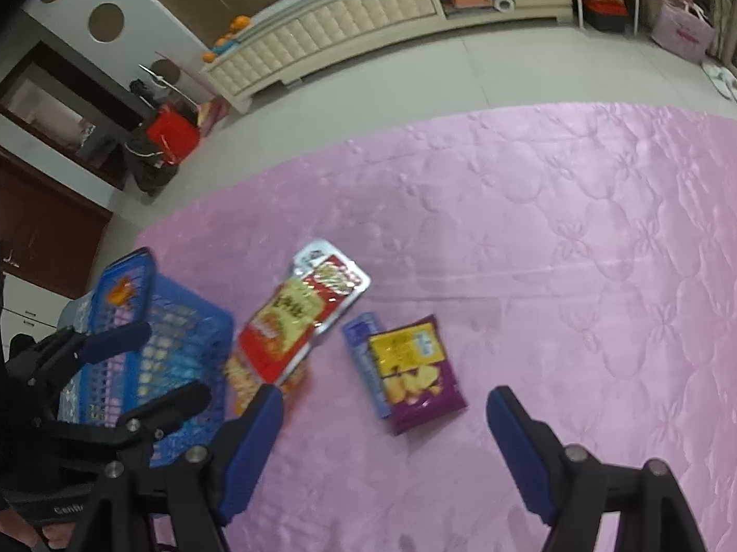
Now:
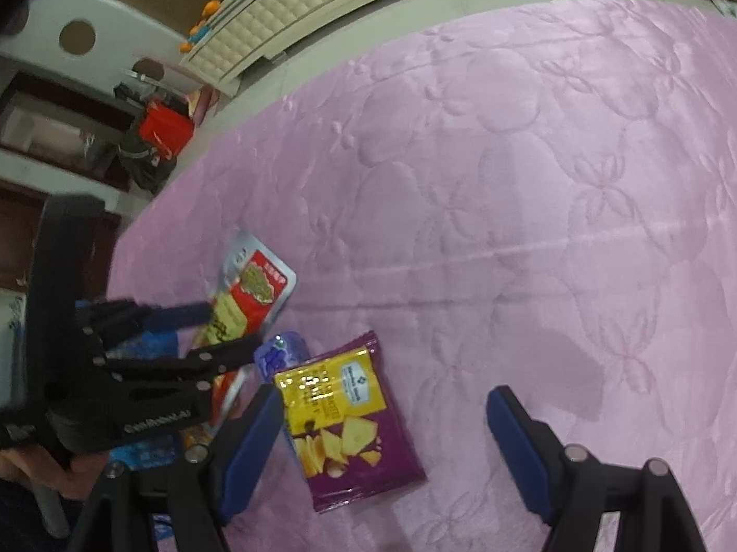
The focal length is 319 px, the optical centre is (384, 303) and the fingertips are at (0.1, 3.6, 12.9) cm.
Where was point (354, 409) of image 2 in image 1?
[425, 359]
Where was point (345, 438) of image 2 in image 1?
[419, 377]
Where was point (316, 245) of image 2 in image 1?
[389, 259]
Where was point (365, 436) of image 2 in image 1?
[432, 376]
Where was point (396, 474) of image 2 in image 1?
[449, 402]
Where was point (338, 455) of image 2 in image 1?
[414, 388]
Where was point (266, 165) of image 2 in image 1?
[339, 194]
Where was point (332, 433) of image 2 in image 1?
[411, 374]
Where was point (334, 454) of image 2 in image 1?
[412, 388]
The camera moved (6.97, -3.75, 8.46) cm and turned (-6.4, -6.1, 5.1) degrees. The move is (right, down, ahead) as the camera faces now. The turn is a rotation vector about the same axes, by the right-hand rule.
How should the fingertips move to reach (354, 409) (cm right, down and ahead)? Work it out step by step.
Match in image 1: (425, 359)
Lens distortion: small
With the camera's turn undone = (425, 359) rotated by (6.4, 6.1, -5.1) degrees = (463, 318)
Disparity in x = 463 − 354 = 109 px
Pixels from centre = 463 − 384 = 79 px
Depth = (focal length × move right − pixels from centre × move ahead) / disparity = (319 × 6.97 − 79 × 8.46) / 109 = (2223.43 − 668.34) / 109 = 1555.09 / 109 = 14.3 cm
Right of the camera ≈ -1.4 cm
Down from the camera ≈ 4.9 cm
Offset = (right, down, depth) − fingertips = (-1.4, 4.9, 14.3) − (0.1, 3.6, 12.9) = (-1.5, 1.3, 1.4) cm
Between the fingers? maybe
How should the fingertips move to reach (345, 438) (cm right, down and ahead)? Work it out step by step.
Match in image 1: (419, 377)
Lens distortion: small
With the camera's turn undone = (419, 377) rotated by (6.4, 6.1, -5.1) degrees = (458, 336)
Disparity in x = 458 − 345 = 113 px
Pixels from centre = 458 − 384 = 74 px
Depth = (focal length × move right − pixels from centre × move ahead) / disparity = (319 × 6.97 − 74 × 8.46) / 113 = (2223.43 − 626.04) / 113 = 1597.39 / 113 = 14.1 cm
Right of the camera ≈ -1.9 cm
Down from the camera ≈ 6.4 cm
Offset = (right, down, depth) − fingertips = (-1.9, 6.4, 14.1) − (0.1, 3.6, 12.9) = (-2.0, 2.8, 1.2) cm
Between the fingers? no
